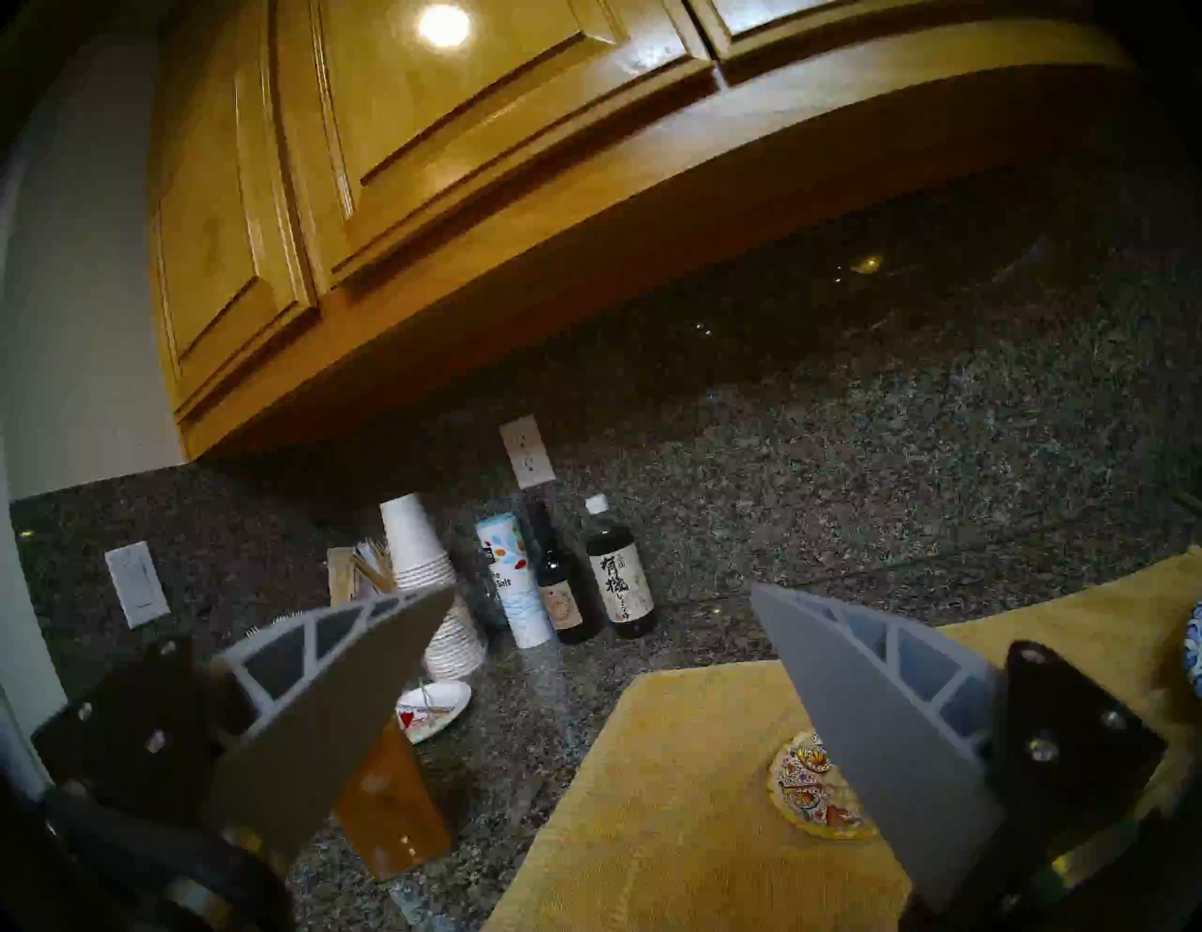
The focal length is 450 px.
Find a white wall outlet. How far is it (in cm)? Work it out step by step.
Location: (527, 454)
Endpoints: (515, 420), (538, 484)
Span in the image = √((538 - 515)² + (484 - 420)²) = 68 px
True span ≈ 11.0 cm
Distance = focal length × true span / span in the image = 450 × 11.0 / 68 = 72.8 cm
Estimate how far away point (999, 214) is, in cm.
45.1
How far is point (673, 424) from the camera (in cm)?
64.5
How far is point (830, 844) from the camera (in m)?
0.233
